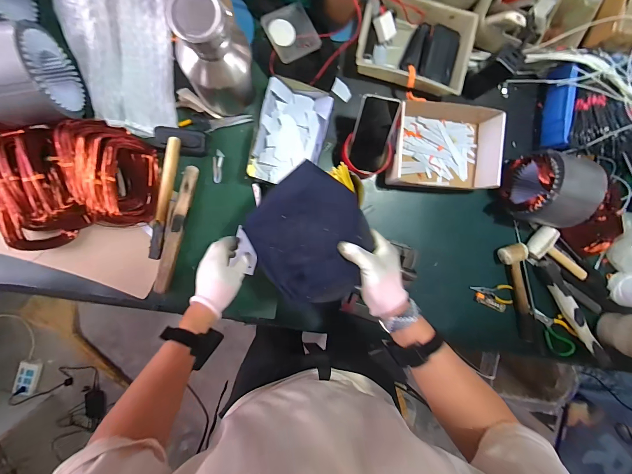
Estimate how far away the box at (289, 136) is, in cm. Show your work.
Edge pixels: (285, 78), (260, 180)
Actual size ≈ 22.8 cm
Size in pixels = √((285 − 260)² + (180 − 78)²) = 105 px
Focal length ≈ 290 px
Depth = focal length × actual size / size in pixels = 290 × 22.8 / 105 = 63.0 cm
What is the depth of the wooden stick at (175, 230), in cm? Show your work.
Edge pixels: (192, 165), (158, 294)
Actual size ≈ 28.8 cm
Size in pixels = √((192 − 158)² + (294 − 165)²) = 133 px
Depth = focal length × actual size / size in pixels = 290 × 28.8 / 133 = 62.8 cm
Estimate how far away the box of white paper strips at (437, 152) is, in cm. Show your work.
Edge pixels: (395, 145), (504, 145)
Actual size ≈ 25.1 cm
Size in pixels = 504 − 395 = 109 px
Depth = focal length × actual size / size in pixels = 290 × 25.1 / 109 = 66.8 cm
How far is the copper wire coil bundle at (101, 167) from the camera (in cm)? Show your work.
Edge pixels: (56, 162), (158, 162)
Actual size ≈ 20.2 cm
Size in pixels = 158 − 56 = 102 px
Depth = focal length × actual size / size in pixels = 290 × 20.2 / 102 = 57.4 cm
